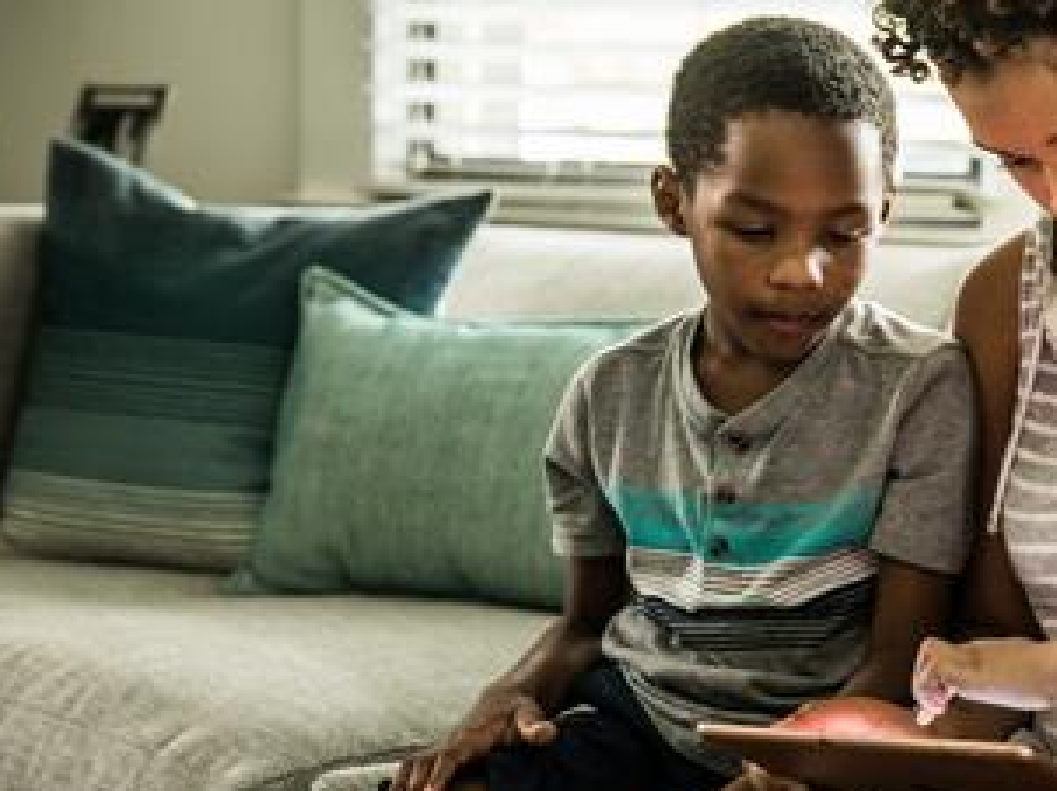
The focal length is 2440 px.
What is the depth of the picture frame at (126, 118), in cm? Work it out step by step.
Opposite edges: (71, 118), (161, 118)
True size ≈ 14.1 cm
Size in the image = 161 - 71 = 90 px
Distance = focal length * true size / size in the image = 2440 * 14.1 / 90 = 382.3 cm
